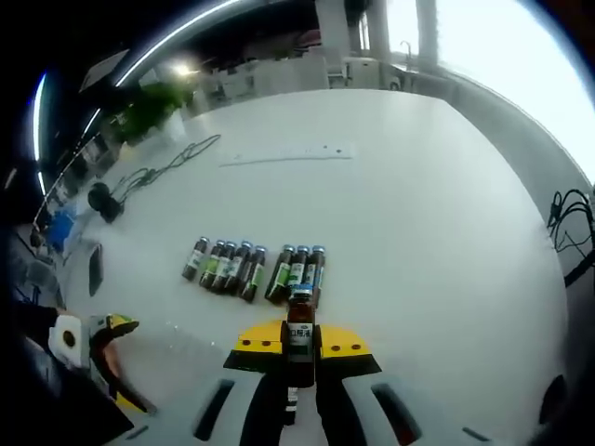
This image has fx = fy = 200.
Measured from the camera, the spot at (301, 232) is 0.256 m away.
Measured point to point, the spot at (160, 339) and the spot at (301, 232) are 0.254 m apart.
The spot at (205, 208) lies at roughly 0.320 m from the camera.
